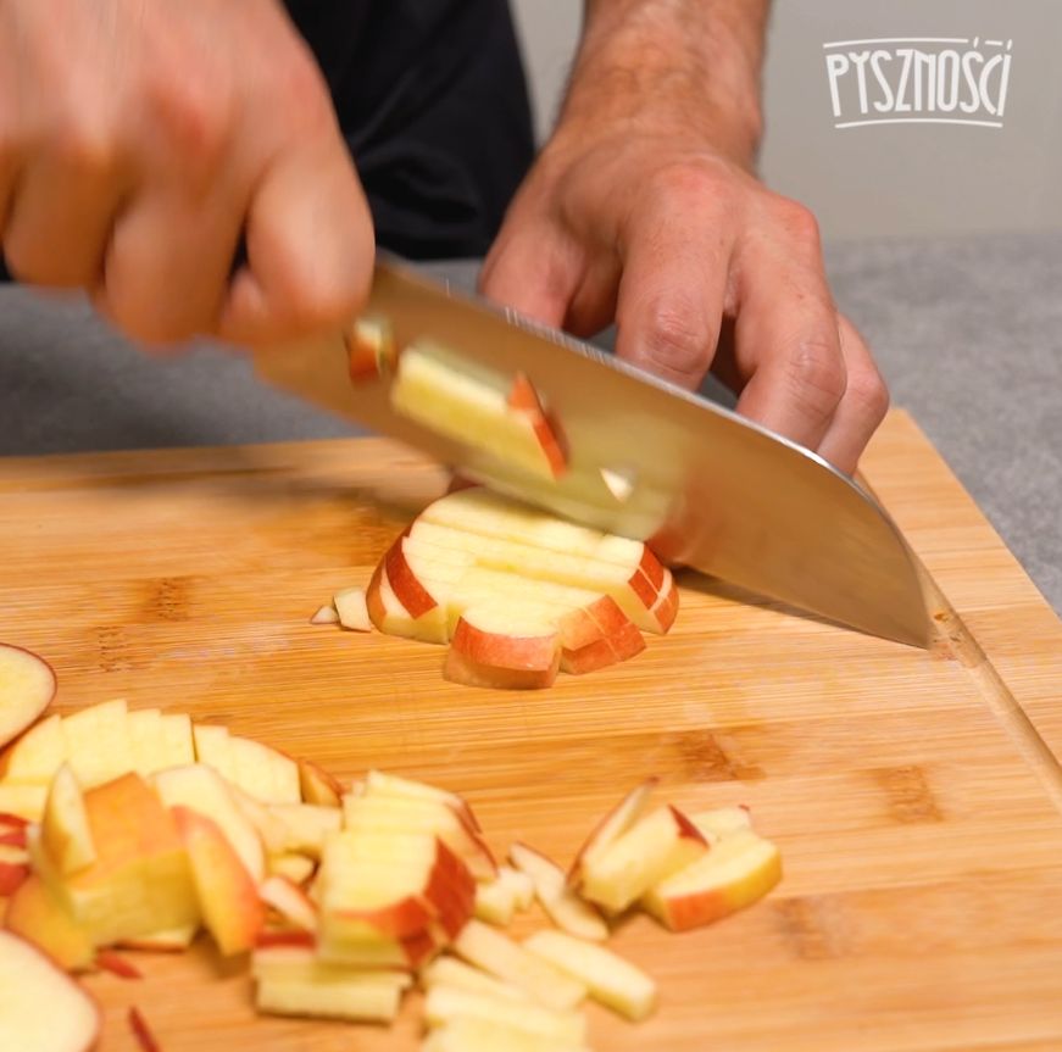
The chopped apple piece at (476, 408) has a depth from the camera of 543 mm.
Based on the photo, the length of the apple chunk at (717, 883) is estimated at 29 mm.
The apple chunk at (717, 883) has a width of 13 mm.
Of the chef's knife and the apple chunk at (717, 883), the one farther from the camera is the chef's knife.
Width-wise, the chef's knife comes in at 39 mm.
